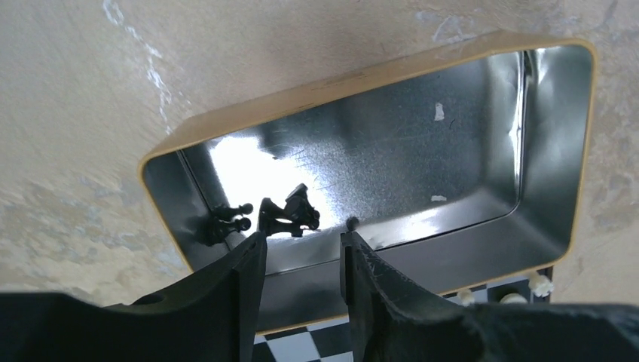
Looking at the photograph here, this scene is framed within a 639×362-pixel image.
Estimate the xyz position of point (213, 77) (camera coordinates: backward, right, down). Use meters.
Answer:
(-0.164, -0.056, -0.054)

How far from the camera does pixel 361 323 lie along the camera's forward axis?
0.295ft

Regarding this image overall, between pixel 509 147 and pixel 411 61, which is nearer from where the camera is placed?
pixel 411 61

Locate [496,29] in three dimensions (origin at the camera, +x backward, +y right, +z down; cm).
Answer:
(-16.2, 8.7, -7.8)

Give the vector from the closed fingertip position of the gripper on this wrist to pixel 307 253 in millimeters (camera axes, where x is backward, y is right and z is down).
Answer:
(-65, -4, 21)

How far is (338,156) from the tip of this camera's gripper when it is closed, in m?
0.06

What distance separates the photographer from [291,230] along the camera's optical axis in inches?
8.00

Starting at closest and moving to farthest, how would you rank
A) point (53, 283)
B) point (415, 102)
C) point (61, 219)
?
point (415, 102)
point (61, 219)
point (53, 283)

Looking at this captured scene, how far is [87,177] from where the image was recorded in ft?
0.60

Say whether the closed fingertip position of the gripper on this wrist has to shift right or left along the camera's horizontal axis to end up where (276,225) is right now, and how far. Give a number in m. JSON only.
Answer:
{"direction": "left", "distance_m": 0.021}

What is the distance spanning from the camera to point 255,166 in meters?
0.18

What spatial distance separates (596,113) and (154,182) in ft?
0.79

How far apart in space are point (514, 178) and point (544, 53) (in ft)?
0.25

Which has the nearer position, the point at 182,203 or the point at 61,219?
the point at 182,203

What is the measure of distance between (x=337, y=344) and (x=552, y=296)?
6.84 inches

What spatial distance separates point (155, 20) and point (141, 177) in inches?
3.02

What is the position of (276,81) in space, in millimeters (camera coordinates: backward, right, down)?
(-167, -25, -53)

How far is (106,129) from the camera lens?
17.2 cm

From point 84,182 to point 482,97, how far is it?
0.752 ft

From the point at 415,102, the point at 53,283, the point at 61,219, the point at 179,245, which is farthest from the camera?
the point at 53,283

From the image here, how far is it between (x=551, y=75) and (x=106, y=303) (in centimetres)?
30.4

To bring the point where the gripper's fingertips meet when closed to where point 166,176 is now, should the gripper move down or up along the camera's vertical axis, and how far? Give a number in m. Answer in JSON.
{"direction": "up", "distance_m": 0.029}

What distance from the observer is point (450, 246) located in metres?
0.20

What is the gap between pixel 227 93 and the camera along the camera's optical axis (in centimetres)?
16.8

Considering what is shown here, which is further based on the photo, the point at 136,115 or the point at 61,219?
the point at 61,219

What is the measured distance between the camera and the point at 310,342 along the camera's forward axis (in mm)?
234

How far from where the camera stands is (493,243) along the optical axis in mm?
193
